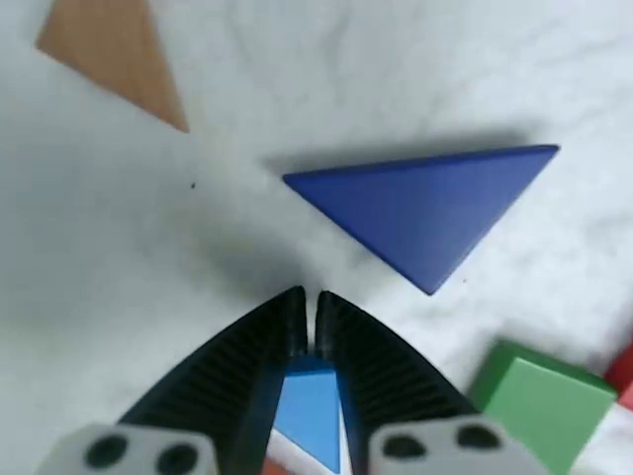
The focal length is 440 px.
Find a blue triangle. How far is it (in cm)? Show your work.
Pixel: (425, 204)
Edges: (420, 157), (433, 293)
Apparent size = sqrt((433 - 420)^2 + (293 - 157)^2) = 137 px
True size ≈ 3.6 cm
Distance from the camera = focal length * true size / apparent size = 440 * 3.6 / 137 = 11.6 cm
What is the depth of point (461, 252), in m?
0.118
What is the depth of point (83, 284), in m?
0.115
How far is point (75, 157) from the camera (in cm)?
10.7
